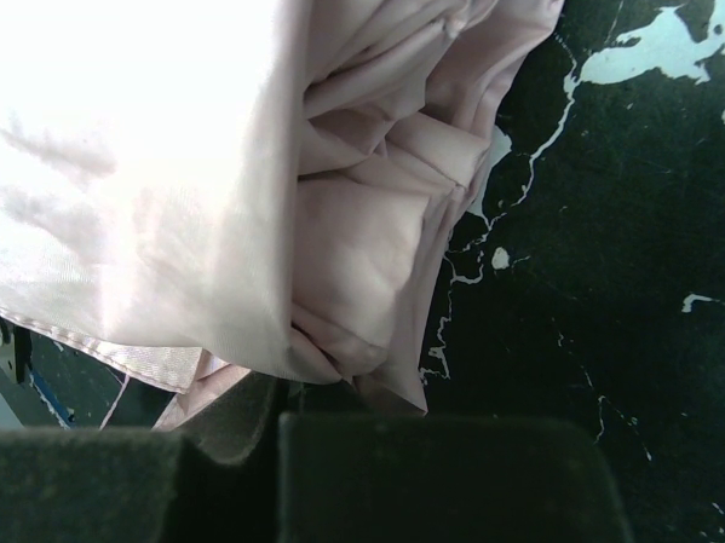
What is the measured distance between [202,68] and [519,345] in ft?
0.28

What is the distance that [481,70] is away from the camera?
3.96 inches

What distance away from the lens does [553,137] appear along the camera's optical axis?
0.10 m

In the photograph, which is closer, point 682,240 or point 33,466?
point 33,466

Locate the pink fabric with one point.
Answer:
[113,166]

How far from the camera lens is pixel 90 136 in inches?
3.41

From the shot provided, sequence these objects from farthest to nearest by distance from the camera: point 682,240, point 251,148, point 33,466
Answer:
1. point 682,240
2. point 251,148
3. point 33,466

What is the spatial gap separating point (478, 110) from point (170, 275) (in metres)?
0.07

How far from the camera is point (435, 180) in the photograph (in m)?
0.10

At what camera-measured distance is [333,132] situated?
0.09m

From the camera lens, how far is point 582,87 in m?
0.10

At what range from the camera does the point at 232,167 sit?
76 millimetres

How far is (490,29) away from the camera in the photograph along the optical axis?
9.8cm

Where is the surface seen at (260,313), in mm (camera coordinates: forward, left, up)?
(84, 17, -7)

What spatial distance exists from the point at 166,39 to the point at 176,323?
1.87 inches

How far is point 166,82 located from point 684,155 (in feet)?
0.28

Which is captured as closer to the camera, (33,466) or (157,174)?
(33,466)

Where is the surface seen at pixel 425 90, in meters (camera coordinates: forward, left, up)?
(0.101, -0.012, 0.034)
